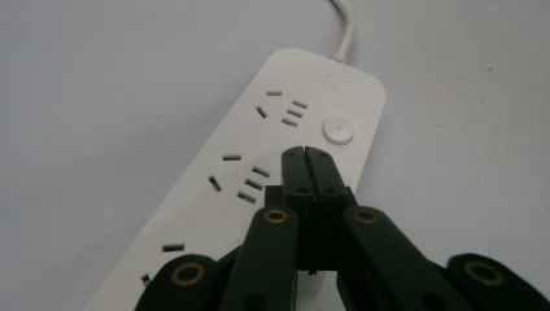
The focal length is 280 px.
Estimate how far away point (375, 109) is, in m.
0.141
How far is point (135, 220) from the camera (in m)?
0.135
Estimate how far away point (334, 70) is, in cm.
15.2
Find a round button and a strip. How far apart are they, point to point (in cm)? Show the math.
Round button: pixel (337, 131), depth ≈ 12.9 cm
Strip: pixel (274, 145), depth ≈ 12.5 cm
Gap across the image ≈ 3.0 cm
Depth gap = 12.9 - 12.5 = 0.4 cm
Distance = √(gap across the image² + depth gap²) = √(3.0² + 0.4²) = 3.0 cm
